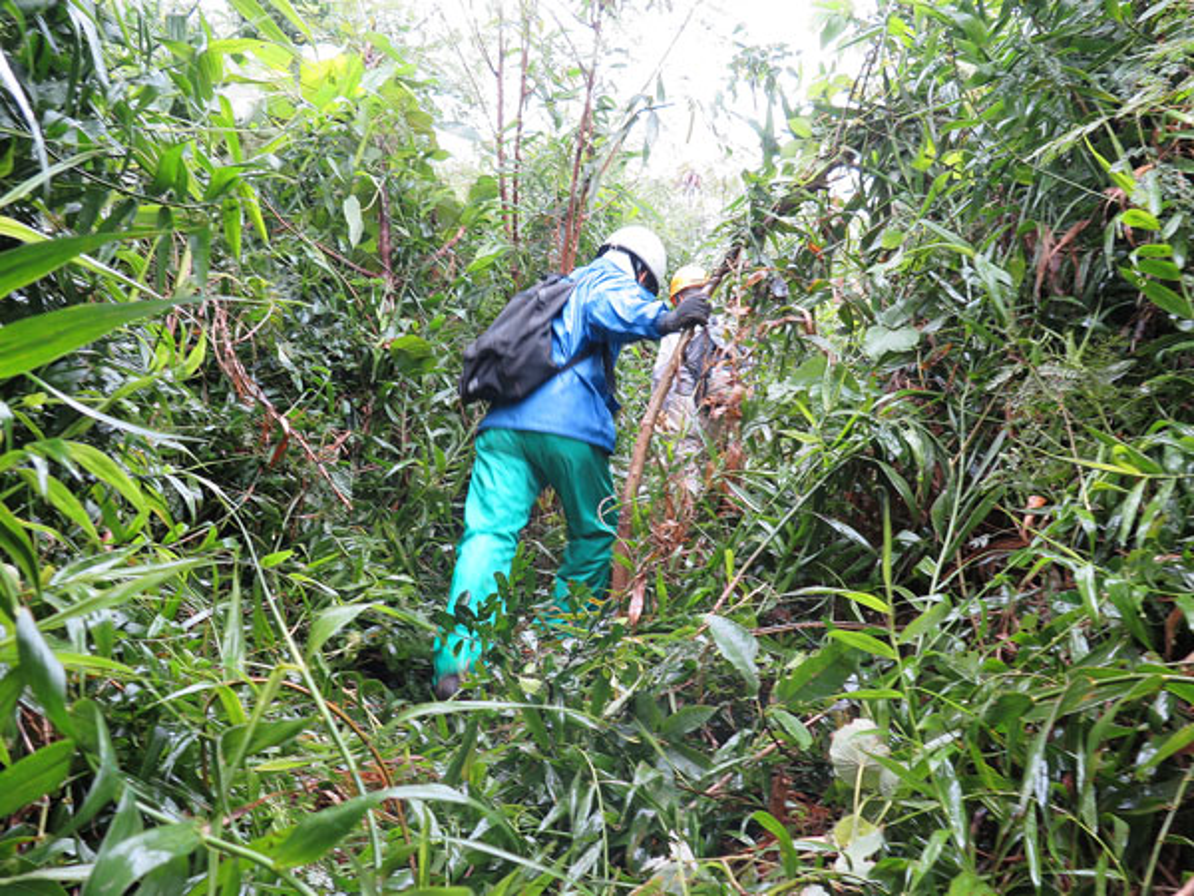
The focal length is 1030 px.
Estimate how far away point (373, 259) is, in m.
3.243
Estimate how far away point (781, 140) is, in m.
2.409
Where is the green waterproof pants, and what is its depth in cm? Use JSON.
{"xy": [512, 510], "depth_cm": 312.2}
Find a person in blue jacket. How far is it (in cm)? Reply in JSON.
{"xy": [560, 441], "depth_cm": 315.6}
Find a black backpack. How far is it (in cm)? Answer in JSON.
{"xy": [520, 347], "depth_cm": 313.4}
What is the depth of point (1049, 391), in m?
1.717
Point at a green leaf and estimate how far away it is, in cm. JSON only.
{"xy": [345, 821], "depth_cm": 120.2}
